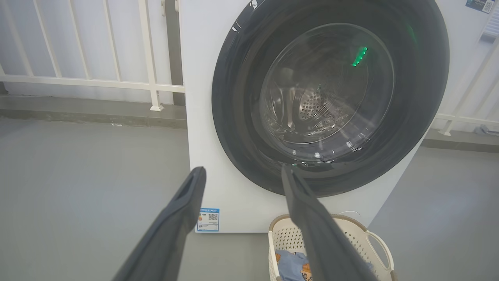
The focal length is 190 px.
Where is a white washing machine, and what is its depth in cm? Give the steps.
Position in the image: (316, 80)
Edges: (187, 116), (434, 116)
Apparent size = 434 − 187 = 247 px
Real size ≈ 50.6 cm
Depth = focal length × real size / apparent size = 190 × 50.6 / 247 = 38.9 cm
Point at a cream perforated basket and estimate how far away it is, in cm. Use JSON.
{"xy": [285, 232], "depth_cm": 53.9}
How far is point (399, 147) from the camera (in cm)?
42.6
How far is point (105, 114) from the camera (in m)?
1.051
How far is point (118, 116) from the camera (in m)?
1.062
